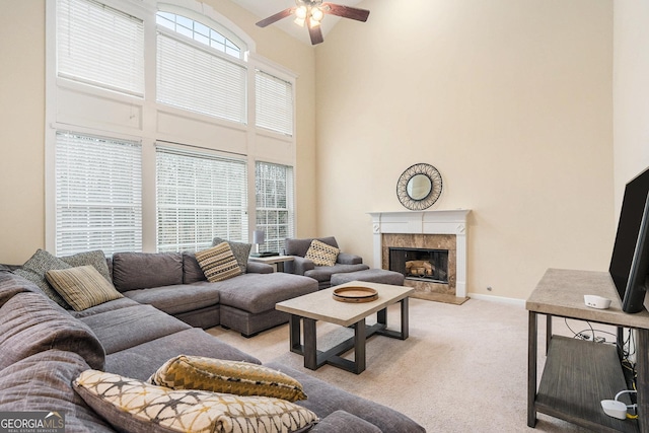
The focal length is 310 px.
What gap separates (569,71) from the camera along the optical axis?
3.78m

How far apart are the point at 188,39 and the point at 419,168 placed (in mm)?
3871

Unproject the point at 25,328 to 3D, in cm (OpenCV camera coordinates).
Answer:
(-109, 41, 113)

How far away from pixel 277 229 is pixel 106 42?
136 inches

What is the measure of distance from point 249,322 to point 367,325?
1239mm

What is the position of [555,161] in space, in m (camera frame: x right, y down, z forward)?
(2.88, -0.68, 3.87)

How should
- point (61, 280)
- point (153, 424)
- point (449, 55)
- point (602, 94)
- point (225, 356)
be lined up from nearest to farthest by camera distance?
point (153, 424), point (225, 356), point (61, 280), point (602, 94), point (449, 55)

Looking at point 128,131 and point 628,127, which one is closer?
point 628,127

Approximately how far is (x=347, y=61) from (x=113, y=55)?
3750mm

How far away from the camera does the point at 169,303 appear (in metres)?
2.97

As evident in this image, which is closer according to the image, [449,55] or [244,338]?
[244,338]

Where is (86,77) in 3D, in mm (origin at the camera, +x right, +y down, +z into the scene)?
(-2671, -1561, 3480)

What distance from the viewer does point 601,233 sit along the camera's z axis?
11.9 ft

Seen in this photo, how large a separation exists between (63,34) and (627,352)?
228 inches

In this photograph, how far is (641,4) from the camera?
85.4 inches

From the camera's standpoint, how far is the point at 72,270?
9.00 feet

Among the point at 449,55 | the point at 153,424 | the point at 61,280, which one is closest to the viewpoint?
the point at 153,424

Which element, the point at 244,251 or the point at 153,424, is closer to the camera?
the point at 153,424

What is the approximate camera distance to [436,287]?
477cm

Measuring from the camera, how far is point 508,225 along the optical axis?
419 cm

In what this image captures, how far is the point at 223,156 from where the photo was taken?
470 cm

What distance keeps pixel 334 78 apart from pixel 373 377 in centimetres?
536

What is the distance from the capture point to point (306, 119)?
6.12m
